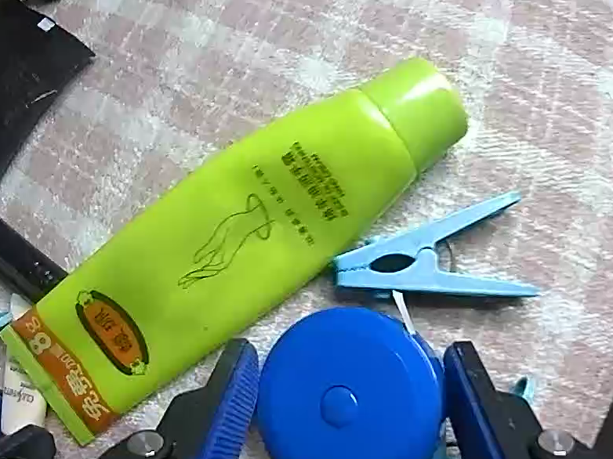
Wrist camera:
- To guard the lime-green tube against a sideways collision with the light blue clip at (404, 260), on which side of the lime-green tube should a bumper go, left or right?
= right
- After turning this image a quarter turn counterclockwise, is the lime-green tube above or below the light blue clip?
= below
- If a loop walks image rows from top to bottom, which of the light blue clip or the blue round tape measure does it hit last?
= the blue round tape measure
